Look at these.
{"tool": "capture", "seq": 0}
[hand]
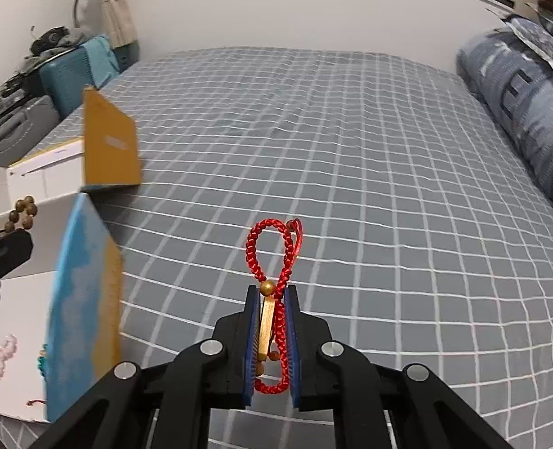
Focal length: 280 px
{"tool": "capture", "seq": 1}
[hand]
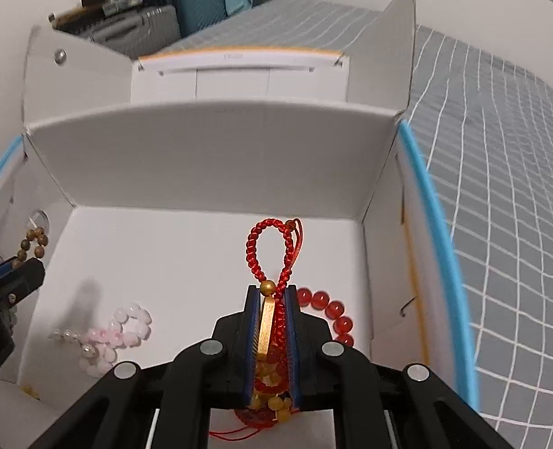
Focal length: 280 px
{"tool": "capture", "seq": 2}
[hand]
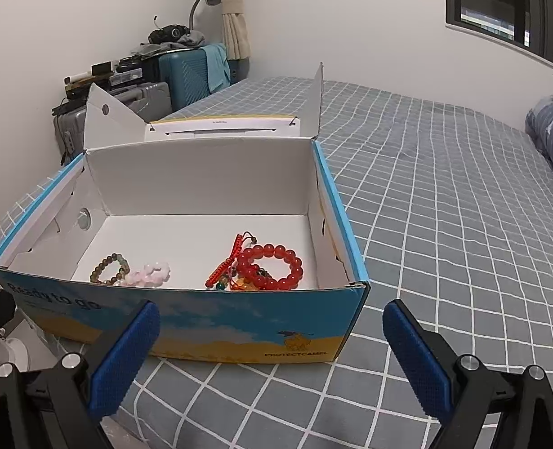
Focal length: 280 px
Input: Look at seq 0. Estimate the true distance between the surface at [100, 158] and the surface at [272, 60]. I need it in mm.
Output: 803 millimeters
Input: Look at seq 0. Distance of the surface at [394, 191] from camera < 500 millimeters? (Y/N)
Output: Y
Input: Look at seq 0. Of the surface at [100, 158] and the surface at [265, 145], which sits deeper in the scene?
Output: The surface at [265, 145]
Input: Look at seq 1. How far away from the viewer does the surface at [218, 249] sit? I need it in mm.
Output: 239 millimeters
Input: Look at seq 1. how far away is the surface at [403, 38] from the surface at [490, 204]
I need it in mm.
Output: 252 millimeters
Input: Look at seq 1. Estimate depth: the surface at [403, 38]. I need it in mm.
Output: 156 millimeters
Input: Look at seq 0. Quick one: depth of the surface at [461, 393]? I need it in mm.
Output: 194 millimeters
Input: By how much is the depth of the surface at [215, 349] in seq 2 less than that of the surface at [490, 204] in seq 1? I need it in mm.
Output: 72 millimeters
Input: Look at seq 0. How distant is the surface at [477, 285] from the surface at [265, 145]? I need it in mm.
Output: 441 millimeters
